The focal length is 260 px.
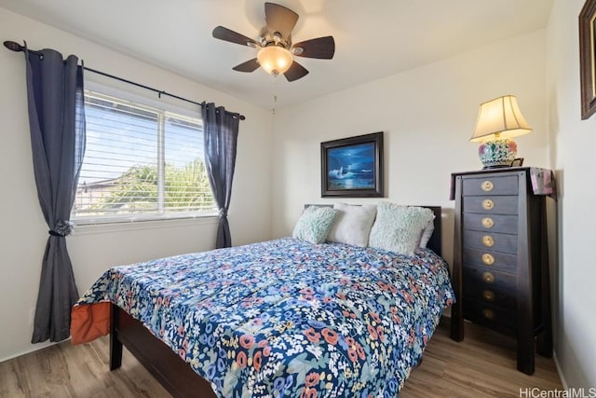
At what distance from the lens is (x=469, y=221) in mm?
1990

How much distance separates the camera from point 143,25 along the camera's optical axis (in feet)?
6.68

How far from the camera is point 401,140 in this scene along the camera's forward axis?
2738 mm

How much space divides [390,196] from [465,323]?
54.0 inches

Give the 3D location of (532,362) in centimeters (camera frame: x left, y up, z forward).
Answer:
(-153, -107, 167)

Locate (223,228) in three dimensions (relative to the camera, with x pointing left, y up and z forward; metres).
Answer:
(0.92, -0.37, 3.19)

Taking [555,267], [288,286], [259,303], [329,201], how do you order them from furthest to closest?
[329,201]
[555,267]
[288,286]
[259,303]

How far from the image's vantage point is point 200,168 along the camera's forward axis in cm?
310

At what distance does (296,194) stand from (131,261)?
2.09m

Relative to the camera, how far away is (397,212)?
2.35 m

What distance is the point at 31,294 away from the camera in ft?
6.47

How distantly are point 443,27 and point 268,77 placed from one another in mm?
1701

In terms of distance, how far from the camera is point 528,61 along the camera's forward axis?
6.81 ft

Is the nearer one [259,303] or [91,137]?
[259,303]

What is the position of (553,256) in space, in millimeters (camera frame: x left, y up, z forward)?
(-1892, -427, 1894)

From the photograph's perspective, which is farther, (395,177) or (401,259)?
(395,177)

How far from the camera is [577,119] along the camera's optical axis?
4.44 feet

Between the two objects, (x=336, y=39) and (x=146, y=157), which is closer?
(x=336, y=39)

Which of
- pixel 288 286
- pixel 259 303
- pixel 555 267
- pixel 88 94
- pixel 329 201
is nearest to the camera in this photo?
pixel 259 303

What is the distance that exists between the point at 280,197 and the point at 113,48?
2.47 metres

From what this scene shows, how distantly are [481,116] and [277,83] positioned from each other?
210 centimetres

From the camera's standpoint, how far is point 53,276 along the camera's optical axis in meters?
1.99

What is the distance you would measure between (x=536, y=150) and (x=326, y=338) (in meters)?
2.34
